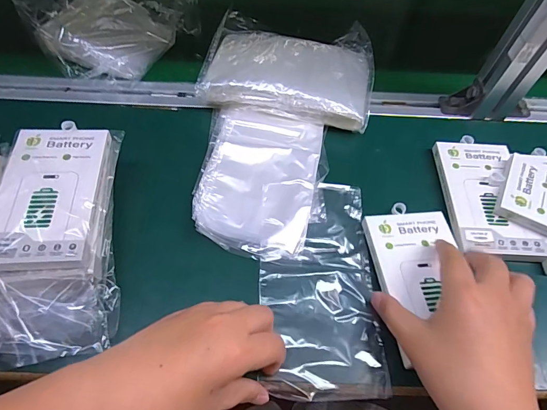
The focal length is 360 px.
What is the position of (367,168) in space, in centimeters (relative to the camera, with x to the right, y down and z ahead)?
(10.0, -3.9, 39.0)

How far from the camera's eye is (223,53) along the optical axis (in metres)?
0.429

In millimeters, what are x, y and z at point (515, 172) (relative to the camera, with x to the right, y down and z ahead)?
(240, -32, 364)

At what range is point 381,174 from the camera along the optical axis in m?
0.386

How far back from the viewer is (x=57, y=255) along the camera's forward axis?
0.267 metres

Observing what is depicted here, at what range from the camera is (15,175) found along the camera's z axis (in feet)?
0.982

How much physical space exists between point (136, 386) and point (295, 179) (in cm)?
23.6

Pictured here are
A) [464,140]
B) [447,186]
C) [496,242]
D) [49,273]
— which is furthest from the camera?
[464,140]

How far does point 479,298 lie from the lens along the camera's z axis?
0.239 metres

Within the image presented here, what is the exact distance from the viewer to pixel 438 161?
15.47 inches

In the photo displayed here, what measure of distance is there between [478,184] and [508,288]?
0.146 metres

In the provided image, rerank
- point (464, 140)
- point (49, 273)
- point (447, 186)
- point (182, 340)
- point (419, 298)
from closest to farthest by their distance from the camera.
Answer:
point (182, 340)
point (49, 273)
point (419, 298)
point (447, 186)
point (464, 140)

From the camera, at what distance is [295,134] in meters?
0.402

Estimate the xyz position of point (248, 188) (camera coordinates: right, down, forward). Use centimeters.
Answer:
(-2.5, -1.7, 36.5)

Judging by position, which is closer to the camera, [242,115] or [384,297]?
[384,297]

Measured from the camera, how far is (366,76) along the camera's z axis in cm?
42.1

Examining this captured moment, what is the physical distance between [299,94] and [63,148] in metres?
0.238

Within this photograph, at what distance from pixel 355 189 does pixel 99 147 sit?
0.810ft

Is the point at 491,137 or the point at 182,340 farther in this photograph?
the point at 491,137

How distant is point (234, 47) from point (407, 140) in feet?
0.761

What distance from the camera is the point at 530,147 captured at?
1.345 ft

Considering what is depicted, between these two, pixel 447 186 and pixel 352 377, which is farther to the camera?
pixel 447 186

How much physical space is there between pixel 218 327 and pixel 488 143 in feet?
1.177
